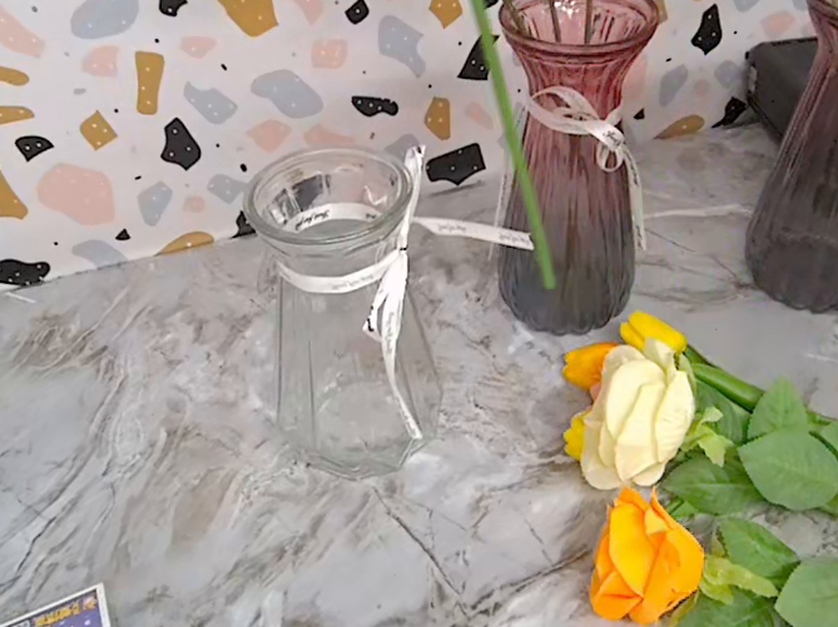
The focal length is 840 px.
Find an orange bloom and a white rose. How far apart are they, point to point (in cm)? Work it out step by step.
Orange bloom: at (650, 557), depth ~ 45.0 cm
White rose: at (641, 412), depth ~ 47.8 cm
Difference in the image plane ~ 6.9 cm
Depth difference = 47.8 - 45.0 = 2.8 cm
Total distance = sqrt(difference in the image plane**2 + depth difference**2) = sqrt(6.9**2 + 2.8**2) = 7.4 cm
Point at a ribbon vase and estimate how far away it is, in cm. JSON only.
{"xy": [566, 99], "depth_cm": 50.8}
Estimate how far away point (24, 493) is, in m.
0.545
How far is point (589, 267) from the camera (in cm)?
57.6
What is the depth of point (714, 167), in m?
0.770
